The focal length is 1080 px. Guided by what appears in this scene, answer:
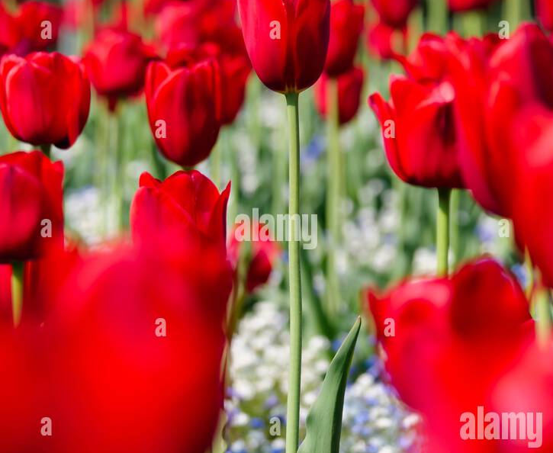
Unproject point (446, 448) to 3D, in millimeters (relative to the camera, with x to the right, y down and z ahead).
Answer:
(86, 112, 541)

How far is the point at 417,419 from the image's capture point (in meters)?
2.23

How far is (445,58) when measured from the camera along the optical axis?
4.72ft

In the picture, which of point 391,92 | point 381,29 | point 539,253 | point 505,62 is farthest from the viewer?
point 381,29

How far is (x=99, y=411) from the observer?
373 mm

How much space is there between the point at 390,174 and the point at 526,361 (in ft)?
12.6

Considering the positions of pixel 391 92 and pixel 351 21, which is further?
pixel 351 21

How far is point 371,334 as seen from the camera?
296 cm

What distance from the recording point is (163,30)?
2465mm

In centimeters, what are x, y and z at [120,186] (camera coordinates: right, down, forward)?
(-41, -10, 283)

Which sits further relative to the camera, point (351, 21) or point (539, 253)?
point (351, 21)

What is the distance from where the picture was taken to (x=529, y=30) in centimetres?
110

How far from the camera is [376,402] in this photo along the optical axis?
2.58 metres

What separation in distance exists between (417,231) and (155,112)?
1895 mm

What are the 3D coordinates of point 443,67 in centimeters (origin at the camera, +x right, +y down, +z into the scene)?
(22, -21, 146)

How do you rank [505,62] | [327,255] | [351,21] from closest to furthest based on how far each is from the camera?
1. [505,62]
2. [351,21]
3. [327,255]

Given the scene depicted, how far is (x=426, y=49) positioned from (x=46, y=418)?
1.16 metres

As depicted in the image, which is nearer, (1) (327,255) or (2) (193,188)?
(2) (193,188)

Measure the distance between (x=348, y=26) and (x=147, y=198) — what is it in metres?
1.31

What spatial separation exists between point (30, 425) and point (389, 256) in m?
3.31

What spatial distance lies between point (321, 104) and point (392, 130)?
5.53 feet

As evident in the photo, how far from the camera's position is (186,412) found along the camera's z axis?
0.41 metres

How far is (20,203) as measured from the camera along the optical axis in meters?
1.19
